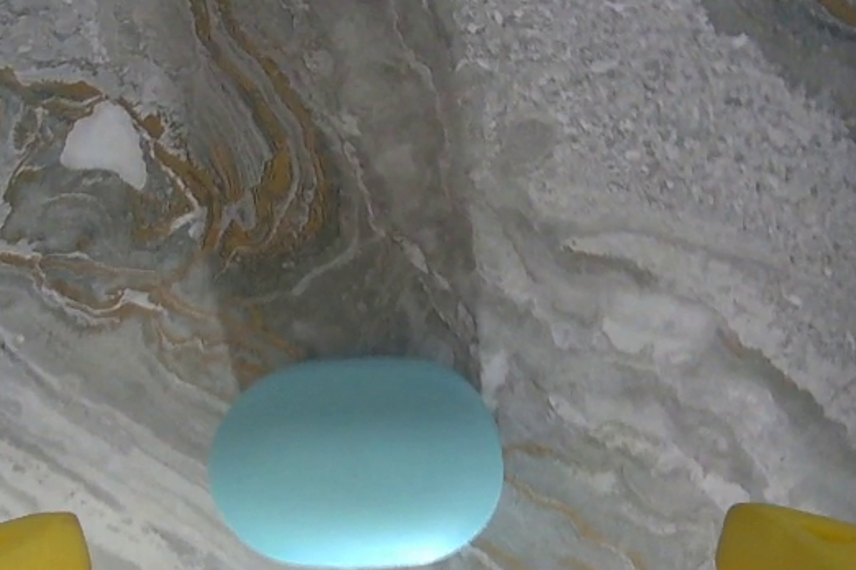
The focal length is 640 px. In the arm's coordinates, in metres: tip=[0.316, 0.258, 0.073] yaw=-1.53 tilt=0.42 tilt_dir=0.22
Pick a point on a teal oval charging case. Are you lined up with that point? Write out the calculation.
Teal oval charging case: at (358, 464)
Where the gripper would land: (417, 474)
Offset right in the picture ≈ -0.011 m
Offset up in the picture ≈ 0.001 m
Picture right, in the arm's axes = (cos(yaw), sin(yaw)) = (cos(-1.53), sin(-1.53)) = (0.041, -0.999)
Picture up, in the arm's axes = (-sin(yaw), cos(yaw)) = (0.999, 0.041)
Move = offset right × picture right + offset up × picture up = -0.011 × (0.041, -0.999) + 0.001 × (0.999, 0.041) = (0.001, 0.011) m
Goal = tip + move = (0.316, 0.258) + (0.001, 0.011) = (0.317, 0.269) m
Length of the move = √(0.001² + 0.011²) = 0.011 m
Lined up (within 0.02 m)? 0.011 < 0.02, so yes
